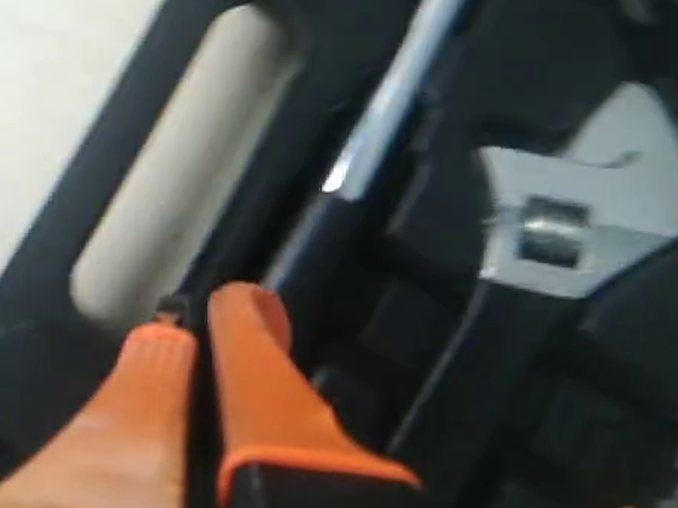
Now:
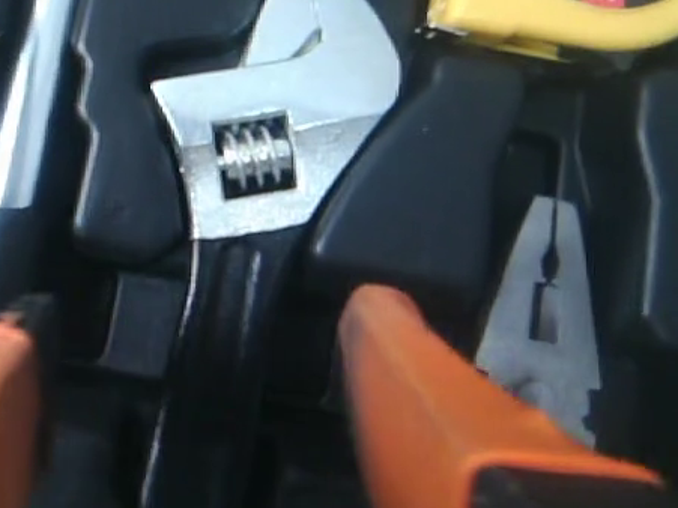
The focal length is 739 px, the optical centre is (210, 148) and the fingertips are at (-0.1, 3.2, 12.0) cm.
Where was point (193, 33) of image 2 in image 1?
[525, 117]
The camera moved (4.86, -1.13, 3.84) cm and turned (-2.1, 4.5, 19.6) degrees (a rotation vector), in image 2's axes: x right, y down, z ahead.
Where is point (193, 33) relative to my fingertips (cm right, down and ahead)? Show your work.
Match in image 1: (525, 117)
Lens distortion: small
Corrected for the turn = (525, 117) rotated by (2.1, -4.5, -19.6) degrees = (429, 0)
Disparity in x = 429 − 193 = 236 px
Pixels from centre = 429 − 210 = 219 px
Depth = (focal length × move right − pixels from centre × move ahead) / disparity = (739 × 4.86 − 219 × 3.84) / 236 = (3591.54 − 840.96) / 236 = 2750.58 / 236 = 11.7 cm
Right of the camera = (x − centre x) × depth / focal length = (193 − 210) × 11.7 / 739 = -0.3 cm
Down from the camera = (y − centre y) × depth / focal length = (33 − 148) × 11.7 / 739 = -1.8 cm
From the fingertips = (right, down, depth) − fingertips = (-0.3, -1.8, 11.7) − (-0.1, 3.2, 12.0) = (-0.2, -5.0, -0.3) cm
Between the fingers? no
